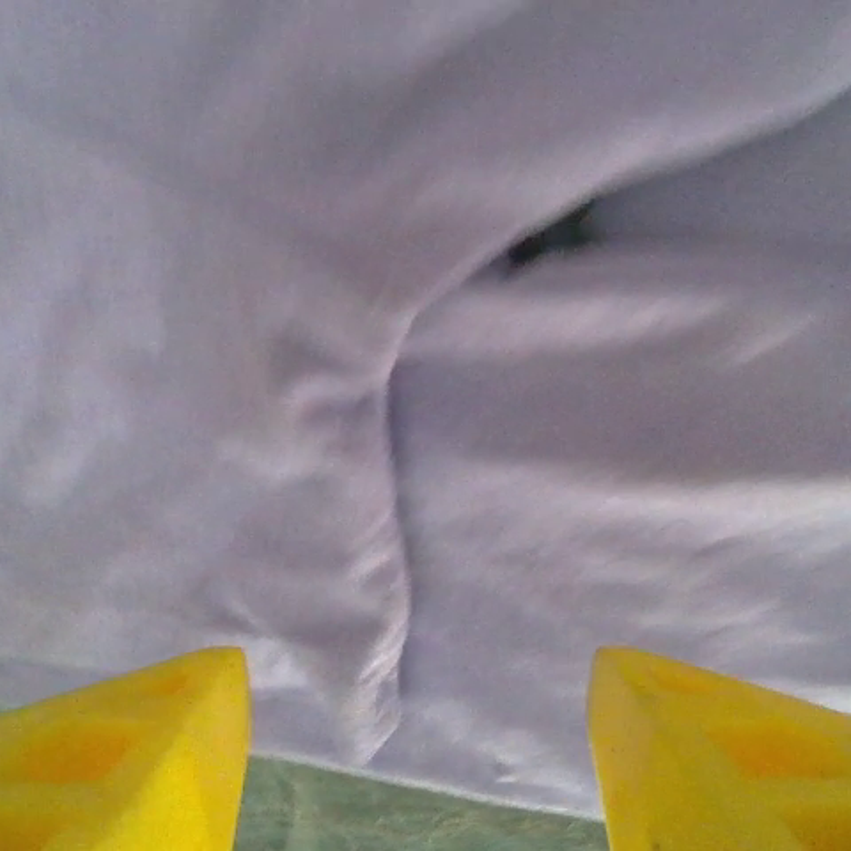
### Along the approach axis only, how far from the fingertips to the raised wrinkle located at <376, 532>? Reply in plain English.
Something like 51 millimeters.

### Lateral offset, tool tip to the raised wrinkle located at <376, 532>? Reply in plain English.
Should be 9 millimeters left.

